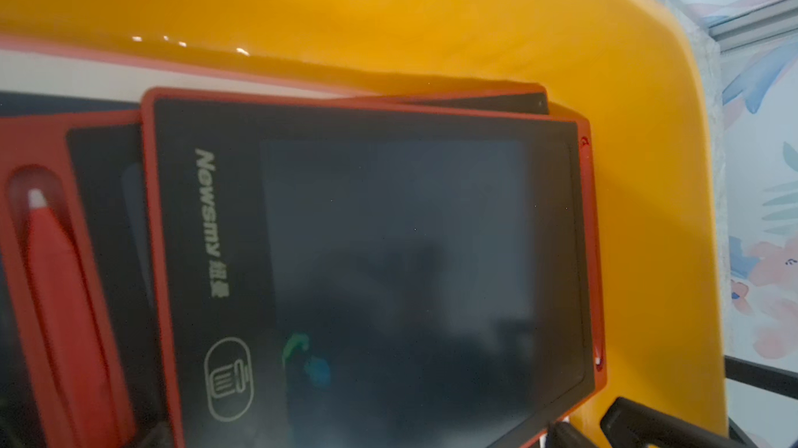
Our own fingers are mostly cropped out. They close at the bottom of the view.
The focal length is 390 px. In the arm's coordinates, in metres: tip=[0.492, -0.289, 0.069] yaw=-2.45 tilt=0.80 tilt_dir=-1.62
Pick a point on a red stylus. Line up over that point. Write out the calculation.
Red stylus: pixel (62, 299)
Going straight down, the gripper lands at: (305, 401)
Gap right in the image ≈ -0.061 m
Gap up in the image ≈ 0.033 m
Image right, in the arm's axes = (cos(yaw), sin(yaw)) = (cos(-2.45), sin(-2.45)) = (-0.770, -0.638)
Image up, in the arm's axes = (-sin(yaw), cos(yaw)) = (0.638, -0.770)
Move = gap right × image right + gap up × image up = -0.061 × (-0.770, -0.638) + 0.033 × (0.638, -0.770) = (0.068, 0.014) m
New position = tip + move = (0.492, -0.289) + (0.068, 0.014) = (0.560, -0.275) m
Distance to move = √(0.068² + 0.014²) = 0.069 m
Lined up to begin with (within 0.02 m)? 0.069 ≥ 0.02, so no
